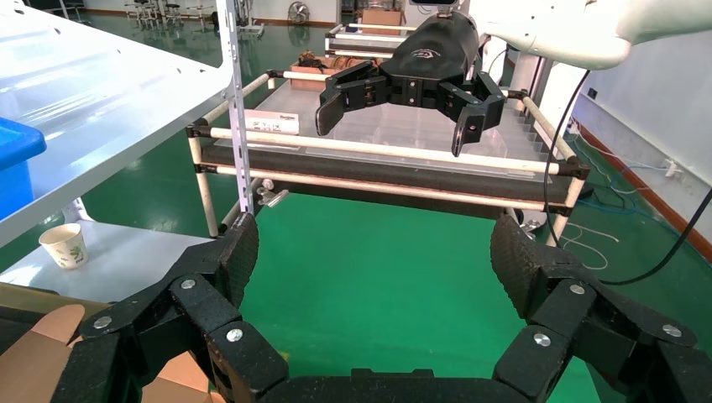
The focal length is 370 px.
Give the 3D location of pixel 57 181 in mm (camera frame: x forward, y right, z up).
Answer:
(352, -291, 24)

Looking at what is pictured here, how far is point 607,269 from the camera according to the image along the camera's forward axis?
71.95 inches

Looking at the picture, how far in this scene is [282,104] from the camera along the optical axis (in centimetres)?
130.2

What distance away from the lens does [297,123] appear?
3.524 ft

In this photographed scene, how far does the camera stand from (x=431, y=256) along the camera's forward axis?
0.685 m

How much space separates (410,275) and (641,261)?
1.887 m

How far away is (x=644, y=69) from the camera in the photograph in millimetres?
2475

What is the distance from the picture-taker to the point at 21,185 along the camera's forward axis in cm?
31.1

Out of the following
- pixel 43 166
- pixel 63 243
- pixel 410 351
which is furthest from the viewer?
pixel 63 243

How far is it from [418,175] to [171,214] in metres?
1.655

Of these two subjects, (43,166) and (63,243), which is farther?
(63,243)

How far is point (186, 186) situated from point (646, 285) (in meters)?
2.598

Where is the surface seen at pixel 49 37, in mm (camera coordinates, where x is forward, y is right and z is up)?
(627, -532, 292)

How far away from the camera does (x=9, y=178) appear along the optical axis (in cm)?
29.9

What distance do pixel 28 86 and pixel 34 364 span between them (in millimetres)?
370

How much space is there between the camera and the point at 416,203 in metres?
0.980

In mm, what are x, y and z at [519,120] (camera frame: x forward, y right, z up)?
(1304, 582, 307)

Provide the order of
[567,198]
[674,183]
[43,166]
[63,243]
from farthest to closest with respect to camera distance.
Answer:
1. [674,183]
2. [567,198]
3. [63,243]
4. [43,166]

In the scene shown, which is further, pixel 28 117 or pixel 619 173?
pixel 619 173

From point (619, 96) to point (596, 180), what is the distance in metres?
0.700

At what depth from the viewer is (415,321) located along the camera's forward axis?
1.845ft

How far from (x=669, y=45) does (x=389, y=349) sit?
2.881 m
